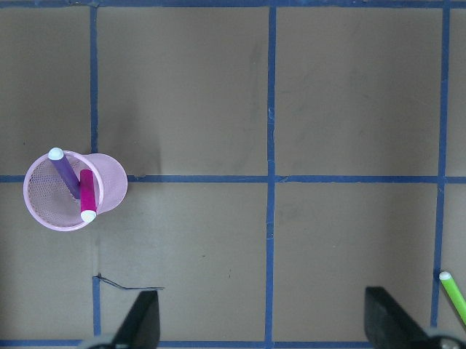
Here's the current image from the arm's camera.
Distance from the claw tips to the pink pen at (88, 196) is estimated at 28.2 cm.
